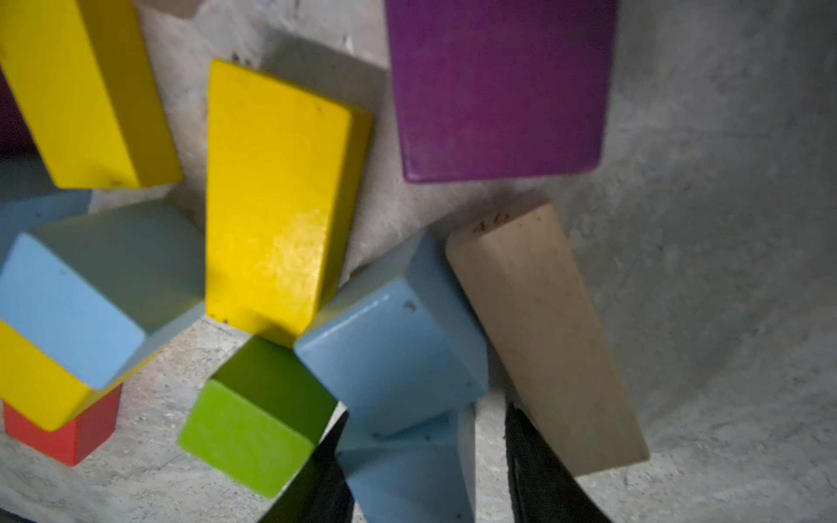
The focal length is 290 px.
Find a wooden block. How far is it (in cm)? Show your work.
Pixel: (510, 255)
Opposite edges: (505, 366), (599, 320)
Span in the image = sqrt((599 - 505)**2 + (366 - 320)**2) = 105 px
Real span ~ 2.4 cm
Depth = focal length * real span / span in the image = 290 * 2.4 / 105 = 6.6 cm
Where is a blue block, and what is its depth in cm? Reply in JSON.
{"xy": [393, 344], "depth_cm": 5.7}
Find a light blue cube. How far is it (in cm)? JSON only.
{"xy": [411, 473], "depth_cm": 6.9}
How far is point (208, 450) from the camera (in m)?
0.08
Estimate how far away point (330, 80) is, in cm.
6.9
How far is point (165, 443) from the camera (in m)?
0.13
